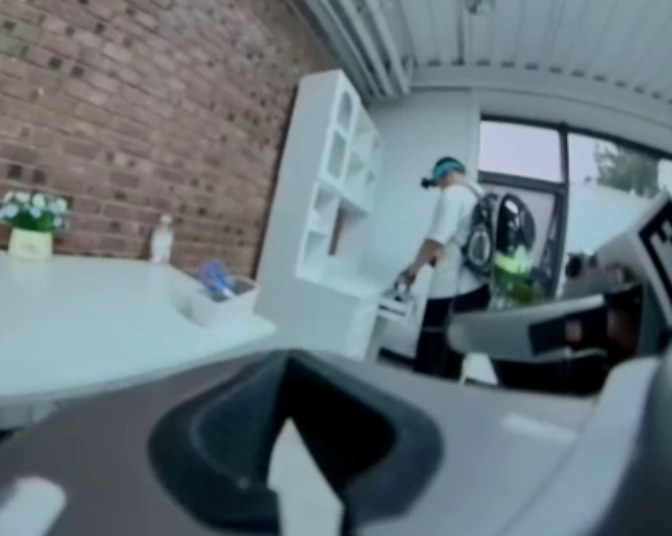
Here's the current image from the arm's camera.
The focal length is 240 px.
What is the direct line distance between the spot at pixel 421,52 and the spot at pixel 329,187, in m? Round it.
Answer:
~1.9 m
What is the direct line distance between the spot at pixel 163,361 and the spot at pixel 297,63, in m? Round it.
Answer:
~1.6 m
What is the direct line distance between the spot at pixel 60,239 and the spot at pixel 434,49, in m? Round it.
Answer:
~3.0 m
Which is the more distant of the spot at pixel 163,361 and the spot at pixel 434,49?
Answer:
the spot at pixel 434,49
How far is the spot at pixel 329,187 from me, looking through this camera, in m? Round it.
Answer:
~1.3 m
